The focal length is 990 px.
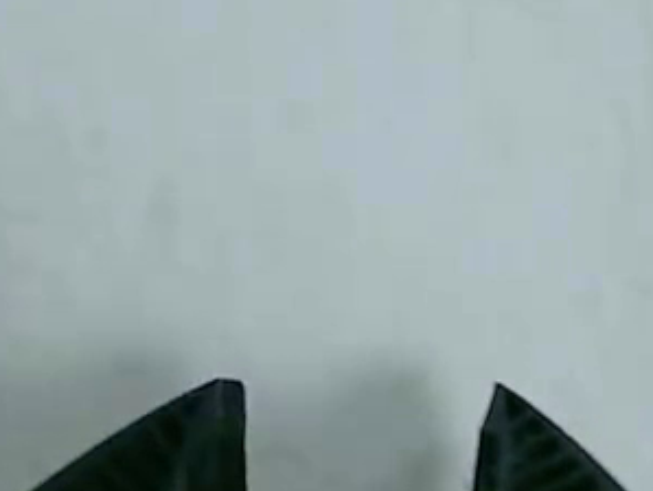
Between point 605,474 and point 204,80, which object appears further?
point 204,80

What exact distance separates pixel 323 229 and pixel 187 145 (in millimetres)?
23

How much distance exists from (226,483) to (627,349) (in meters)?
0.058

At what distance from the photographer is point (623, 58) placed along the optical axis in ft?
0.467

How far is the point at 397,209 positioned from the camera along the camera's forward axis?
140mm

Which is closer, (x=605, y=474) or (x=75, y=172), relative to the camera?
(x=605, y=474)

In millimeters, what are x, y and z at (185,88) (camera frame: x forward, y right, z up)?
(142, -20, 22)

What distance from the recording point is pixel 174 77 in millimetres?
142

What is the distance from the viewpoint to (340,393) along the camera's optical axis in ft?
0.450

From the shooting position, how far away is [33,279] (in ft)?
0.460

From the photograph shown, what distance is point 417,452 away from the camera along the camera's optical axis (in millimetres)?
136

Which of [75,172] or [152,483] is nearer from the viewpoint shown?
[152,483]

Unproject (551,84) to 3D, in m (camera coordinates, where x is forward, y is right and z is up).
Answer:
(0.142, 0.032, 0.023)

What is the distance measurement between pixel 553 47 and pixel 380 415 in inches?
2.28

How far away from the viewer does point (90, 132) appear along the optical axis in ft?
0.465

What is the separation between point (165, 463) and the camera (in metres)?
0.113

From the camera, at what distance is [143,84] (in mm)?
142

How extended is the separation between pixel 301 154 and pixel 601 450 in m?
0.058

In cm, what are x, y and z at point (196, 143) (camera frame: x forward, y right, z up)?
(14.1, -1.9, 1.5)

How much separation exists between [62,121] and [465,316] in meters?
0.064
